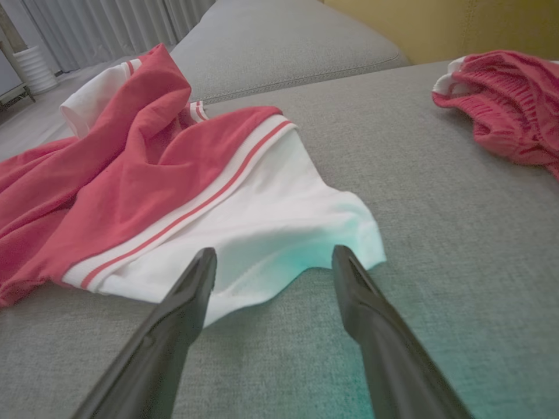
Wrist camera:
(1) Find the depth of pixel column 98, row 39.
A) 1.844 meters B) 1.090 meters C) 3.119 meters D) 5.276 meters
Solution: C
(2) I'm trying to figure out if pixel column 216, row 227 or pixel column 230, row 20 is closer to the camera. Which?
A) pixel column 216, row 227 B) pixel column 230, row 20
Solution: A
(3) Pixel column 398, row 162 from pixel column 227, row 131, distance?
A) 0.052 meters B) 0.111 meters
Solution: B
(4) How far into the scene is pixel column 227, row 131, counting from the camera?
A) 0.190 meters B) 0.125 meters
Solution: A
